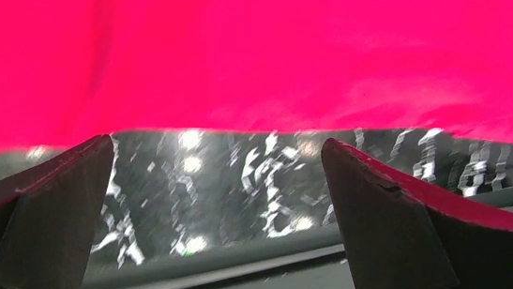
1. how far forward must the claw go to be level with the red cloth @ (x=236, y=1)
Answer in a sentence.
The remaining forward travel before the fingers are even with the red cloth @ (x=236, y=1) is 5.0 inches.
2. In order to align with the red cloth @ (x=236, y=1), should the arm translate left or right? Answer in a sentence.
To center on the red cloth @ (x=236, y=1), the arm must translate right.
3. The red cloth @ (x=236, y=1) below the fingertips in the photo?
No.
